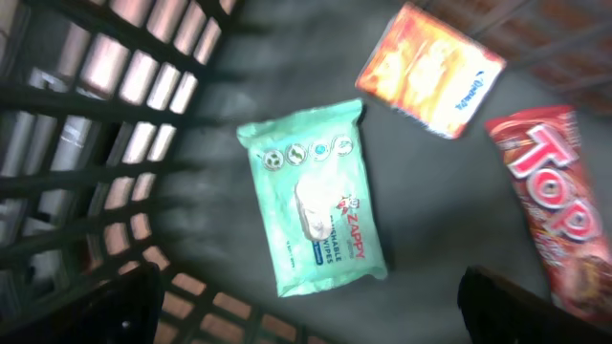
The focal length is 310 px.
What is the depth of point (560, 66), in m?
0.178
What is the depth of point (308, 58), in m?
0.215
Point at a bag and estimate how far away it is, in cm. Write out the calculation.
Location: (302, 146)
Opposite edges: (298, 112), (334, 286)
Size in pixels = √((334 - 298)² + (286 - 112)²) = 178 px
True size ≈ 12.2 cm
Distance = focal length × true size / size in pixels = 310 × 12.2 / 178 = 21.2 cm
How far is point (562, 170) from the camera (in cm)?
20.7
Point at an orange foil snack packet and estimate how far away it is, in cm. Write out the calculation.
Location: (430, 72)
Opposite edges: (379, 43), (480, 101)
Size in pixels = √((480 - 379)² + (101 - 43)²) = 116 px
True size ≈ 7.3 cm
Distance = focal length × true size / size in pixels = 310 × 7.3 / 116 = 19.5 cm
